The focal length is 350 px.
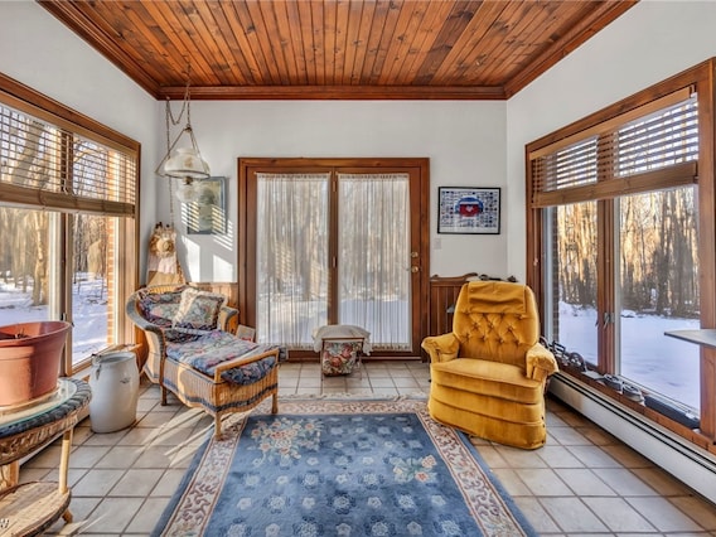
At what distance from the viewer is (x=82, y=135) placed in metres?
2.60

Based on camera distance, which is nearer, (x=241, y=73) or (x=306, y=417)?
(x=306, y=417)

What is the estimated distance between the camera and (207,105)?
12.5 feet

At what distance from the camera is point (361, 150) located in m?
3.94

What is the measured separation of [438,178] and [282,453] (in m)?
3.16

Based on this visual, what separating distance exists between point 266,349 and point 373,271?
5.46ft

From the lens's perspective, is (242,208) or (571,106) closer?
(571,106)

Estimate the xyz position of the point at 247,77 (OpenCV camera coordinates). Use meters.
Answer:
(-1.15, -1.98, 3.56)

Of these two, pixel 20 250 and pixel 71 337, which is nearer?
pixel 20 250

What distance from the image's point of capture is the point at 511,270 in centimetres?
399

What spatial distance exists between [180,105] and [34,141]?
1834mm

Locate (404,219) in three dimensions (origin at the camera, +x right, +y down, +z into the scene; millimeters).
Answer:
(510, -551, 3983)

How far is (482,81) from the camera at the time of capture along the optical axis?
3828 mm

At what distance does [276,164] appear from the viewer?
386 cm

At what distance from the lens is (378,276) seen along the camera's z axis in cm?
398

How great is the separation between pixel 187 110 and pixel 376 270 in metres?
2.75

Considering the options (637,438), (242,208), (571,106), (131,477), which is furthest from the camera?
(242,208)

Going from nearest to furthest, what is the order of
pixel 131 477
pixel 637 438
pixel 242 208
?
pixel 131 477, pixel 637 438, pixel 242 208

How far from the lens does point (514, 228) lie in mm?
3910

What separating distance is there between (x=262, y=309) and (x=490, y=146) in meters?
3.18

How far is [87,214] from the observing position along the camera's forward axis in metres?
2.74

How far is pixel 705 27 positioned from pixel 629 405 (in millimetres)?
2312

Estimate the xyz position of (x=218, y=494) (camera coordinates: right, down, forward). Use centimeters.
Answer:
(-75, 121, 183)
